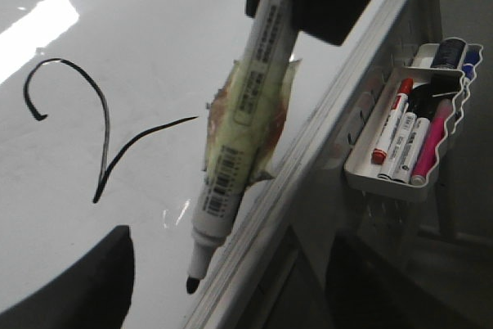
Query: How far do I shift left or right to line up with the marker at <426, 161>? Use centimetres. Answer in JSON. Count right as positive.
Result: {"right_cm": 21.1}
Query: How far does the arm still need to advance before the fingertips are even with the marker at <426, 161>? Use centimetres. Answer in JSON.
Result: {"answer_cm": 29.5}
